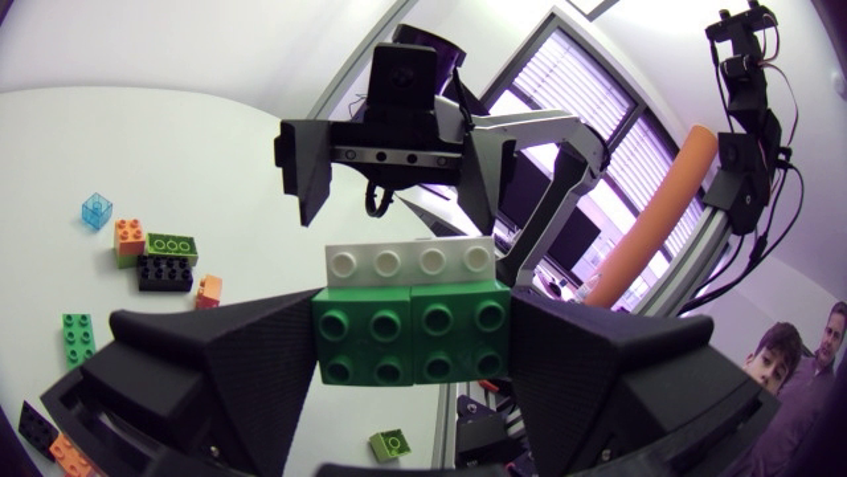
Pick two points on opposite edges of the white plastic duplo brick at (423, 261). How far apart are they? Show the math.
Physical size ≈ 6.6 cm
Opposite edges: (325, 267), (494, 257)
Size in the image = √((494 − 325)² + (267 − 257)²) = 169 px
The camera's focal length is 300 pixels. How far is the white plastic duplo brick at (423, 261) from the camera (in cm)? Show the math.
Distance from the camera = focal length × physical size ÷ size in the image = 300 × 6.6 ÷ 169 = 11.7 cm
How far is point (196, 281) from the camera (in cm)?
26.8
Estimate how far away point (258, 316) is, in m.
0.07
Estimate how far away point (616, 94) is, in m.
2.08
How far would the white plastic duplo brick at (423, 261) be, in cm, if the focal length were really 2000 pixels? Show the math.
Distance from the camera = focal length × physical size ÷ size in the image = 2000 × 6.6 ÷ 169 = 78.1 cm
